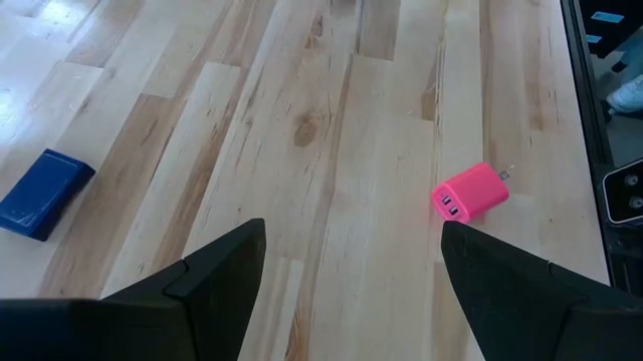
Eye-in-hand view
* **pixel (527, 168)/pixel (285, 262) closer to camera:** pixel (285, 262)
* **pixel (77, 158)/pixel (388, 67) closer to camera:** pixel (77, 158)
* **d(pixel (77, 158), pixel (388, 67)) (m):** 0.28
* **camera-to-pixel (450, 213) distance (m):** 0.24
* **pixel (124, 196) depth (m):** 0.25
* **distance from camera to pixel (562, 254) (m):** 0.25
